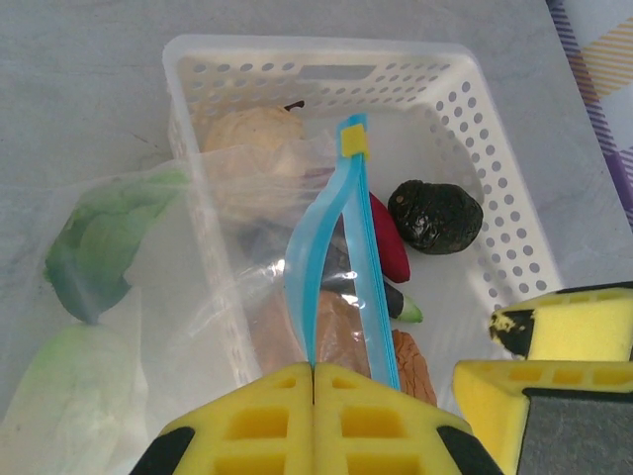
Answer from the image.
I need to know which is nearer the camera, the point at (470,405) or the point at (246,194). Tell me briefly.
The point at (470,405).
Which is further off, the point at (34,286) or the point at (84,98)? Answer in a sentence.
The point at (84,98) is the farther one.
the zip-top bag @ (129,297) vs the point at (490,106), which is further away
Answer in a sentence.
The farther one is the point at (490,106).
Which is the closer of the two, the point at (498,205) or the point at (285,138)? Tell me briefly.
The point at (285,138), I think.
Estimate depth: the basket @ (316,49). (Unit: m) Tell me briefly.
Approximately 0.25m.
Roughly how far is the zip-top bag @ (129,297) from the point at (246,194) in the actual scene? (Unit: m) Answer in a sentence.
My estimate is 0.10m.
